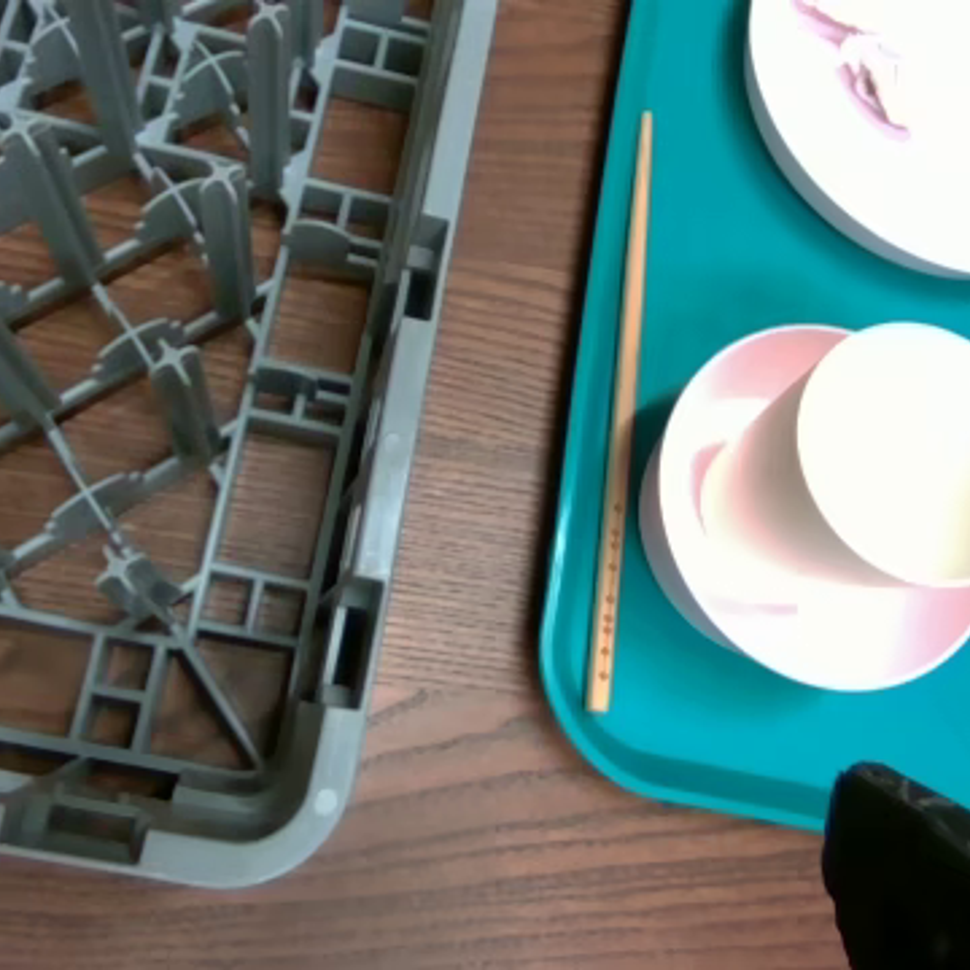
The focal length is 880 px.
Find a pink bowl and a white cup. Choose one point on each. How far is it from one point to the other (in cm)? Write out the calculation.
Pink bowl: pixel (855, 637), depth ~ 28.4 cm
White cup: pixel (879, 483), depth ~ 23.8 cm
Offset in the image plane ~ 5.3 cm
Depth offset = 28.4 - 23.8 = 4.6 cm
Total distance = sqrt(offset in the image plane**2 + depth offset**2) = sqrt(5.3**2 + 4.6**2) = 7.0 cm
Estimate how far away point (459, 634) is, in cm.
30.1
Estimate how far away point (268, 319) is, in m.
0.300
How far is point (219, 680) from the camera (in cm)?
27.6
